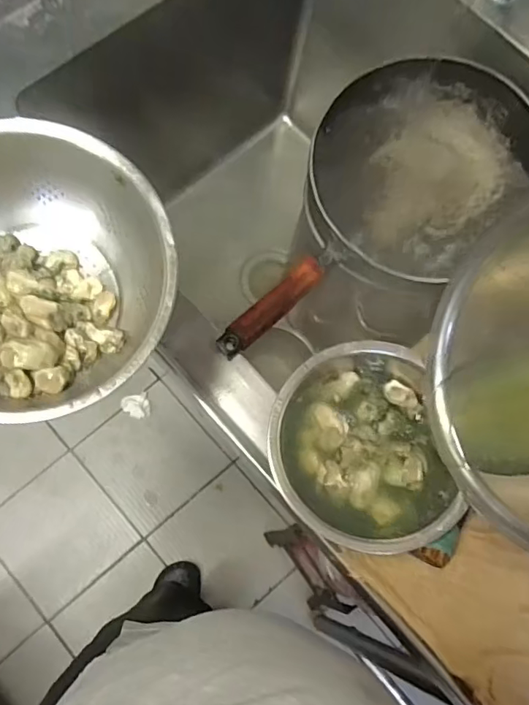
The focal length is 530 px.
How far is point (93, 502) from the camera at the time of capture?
1.313 metres

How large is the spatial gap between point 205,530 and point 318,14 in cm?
108.7

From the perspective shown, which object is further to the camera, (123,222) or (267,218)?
(267,218)

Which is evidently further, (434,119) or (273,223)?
(273,223)

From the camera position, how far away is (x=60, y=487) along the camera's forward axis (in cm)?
131.1

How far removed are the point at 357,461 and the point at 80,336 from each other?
0.258 m

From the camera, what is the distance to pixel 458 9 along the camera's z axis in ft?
2.553

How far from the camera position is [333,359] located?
490 mm

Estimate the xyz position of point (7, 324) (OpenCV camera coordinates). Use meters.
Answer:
(-0.204, -0.022, 0.406)

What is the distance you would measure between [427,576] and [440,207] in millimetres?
481

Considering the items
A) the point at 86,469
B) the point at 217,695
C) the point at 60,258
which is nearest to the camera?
the point at 217,695

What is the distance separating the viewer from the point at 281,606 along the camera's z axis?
1252mm

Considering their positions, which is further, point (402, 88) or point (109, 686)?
point (402, 88)

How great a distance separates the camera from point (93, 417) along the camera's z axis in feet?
4.480

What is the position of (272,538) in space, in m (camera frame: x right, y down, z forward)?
(0.019, 0.480, 1.326)

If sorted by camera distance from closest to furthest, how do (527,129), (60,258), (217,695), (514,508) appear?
1. (217,695)
2. (514,508)
3. (60,258)
4. (527,129)

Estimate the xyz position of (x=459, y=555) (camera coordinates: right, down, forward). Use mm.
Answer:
(175, 186, 487)

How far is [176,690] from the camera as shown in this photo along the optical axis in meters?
0.312

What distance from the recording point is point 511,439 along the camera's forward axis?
0.449 m

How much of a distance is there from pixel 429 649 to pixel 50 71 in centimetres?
73.8

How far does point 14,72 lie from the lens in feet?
2.099

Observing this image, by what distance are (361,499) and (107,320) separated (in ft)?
0.864
